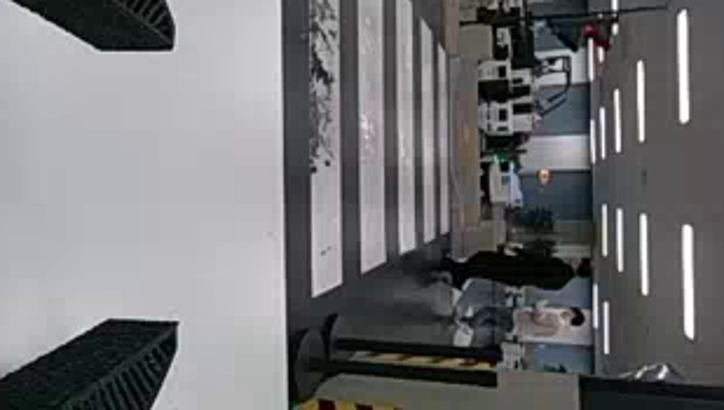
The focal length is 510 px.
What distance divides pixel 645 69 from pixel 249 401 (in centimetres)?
841.9

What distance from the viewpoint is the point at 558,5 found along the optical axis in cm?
1284.0

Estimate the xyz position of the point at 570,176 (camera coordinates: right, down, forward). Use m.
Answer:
(5.077, -0.692, 12.331)

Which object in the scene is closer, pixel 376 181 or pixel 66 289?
pixel 66 289

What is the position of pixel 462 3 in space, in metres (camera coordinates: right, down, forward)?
(1.379, -2.763, 6.833)

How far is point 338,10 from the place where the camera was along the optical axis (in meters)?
2.863

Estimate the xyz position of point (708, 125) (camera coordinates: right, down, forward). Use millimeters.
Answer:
(3404, -784, 4914)

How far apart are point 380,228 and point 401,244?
0.583m

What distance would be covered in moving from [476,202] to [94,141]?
24.985ft

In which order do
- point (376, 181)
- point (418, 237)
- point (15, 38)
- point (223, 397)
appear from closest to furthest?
point (15, 38), point (223, 397), point (376, 181), point (418, 237)

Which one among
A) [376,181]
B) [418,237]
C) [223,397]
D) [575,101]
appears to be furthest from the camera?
[575,101]

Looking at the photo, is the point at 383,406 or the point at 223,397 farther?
the point at 383,406

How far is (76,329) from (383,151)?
3403mm

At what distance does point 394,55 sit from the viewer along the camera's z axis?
3983 millimetres

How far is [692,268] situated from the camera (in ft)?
18.059

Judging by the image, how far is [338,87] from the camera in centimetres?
286.9

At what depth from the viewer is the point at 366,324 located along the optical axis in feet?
11.042

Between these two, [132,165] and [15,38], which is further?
[132,165]

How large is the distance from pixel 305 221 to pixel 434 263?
3.236 metres

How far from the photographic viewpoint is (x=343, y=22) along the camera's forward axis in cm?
294.5

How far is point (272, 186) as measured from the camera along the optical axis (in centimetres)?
62.8

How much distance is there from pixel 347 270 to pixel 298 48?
4.355 ft

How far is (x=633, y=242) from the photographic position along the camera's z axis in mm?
8603
